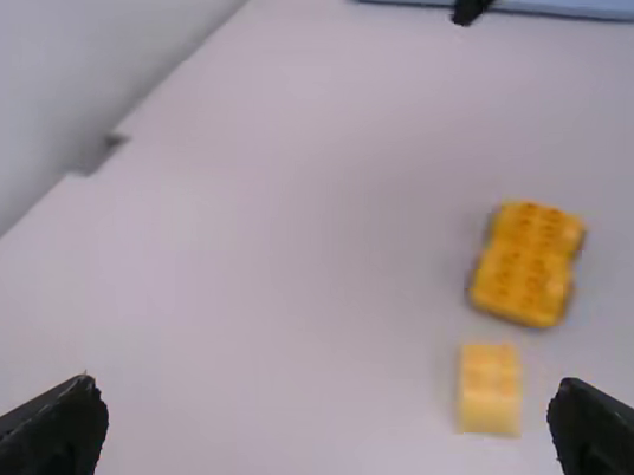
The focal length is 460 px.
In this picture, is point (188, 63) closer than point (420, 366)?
No

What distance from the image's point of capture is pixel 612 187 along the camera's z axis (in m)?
0.36

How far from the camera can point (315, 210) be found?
1.280 feet

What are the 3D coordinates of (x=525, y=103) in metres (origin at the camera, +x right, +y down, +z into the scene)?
(0.201, -0.129, 0.439)

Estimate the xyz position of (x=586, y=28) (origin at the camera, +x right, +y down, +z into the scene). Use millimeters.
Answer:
(298, -231, 502)

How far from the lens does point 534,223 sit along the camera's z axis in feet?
1.04

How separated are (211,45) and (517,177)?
0.42 meters

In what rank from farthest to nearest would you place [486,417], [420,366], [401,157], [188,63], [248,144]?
[188,63] → [248,144] → [401,157] → [420,366] → [486,417]

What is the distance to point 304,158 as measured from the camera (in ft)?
1.42

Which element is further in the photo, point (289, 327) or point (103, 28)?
point (103, 28)

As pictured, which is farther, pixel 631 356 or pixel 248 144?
pixel 248 144

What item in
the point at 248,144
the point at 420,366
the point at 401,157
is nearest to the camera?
the point at 420,366

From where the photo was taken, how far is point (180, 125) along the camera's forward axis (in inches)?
19.57

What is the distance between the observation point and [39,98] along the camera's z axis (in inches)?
17.89

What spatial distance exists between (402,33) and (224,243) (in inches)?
13.74

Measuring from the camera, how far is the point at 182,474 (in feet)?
0.90

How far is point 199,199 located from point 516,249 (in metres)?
0.27

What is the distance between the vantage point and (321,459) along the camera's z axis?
268 mm

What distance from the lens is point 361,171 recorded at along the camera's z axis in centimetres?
41.2

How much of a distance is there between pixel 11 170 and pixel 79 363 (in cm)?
22.9

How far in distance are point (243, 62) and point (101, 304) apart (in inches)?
13.37

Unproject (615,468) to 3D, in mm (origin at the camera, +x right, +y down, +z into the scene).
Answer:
(49, 38, 74)

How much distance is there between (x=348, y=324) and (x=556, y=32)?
1.385 feet
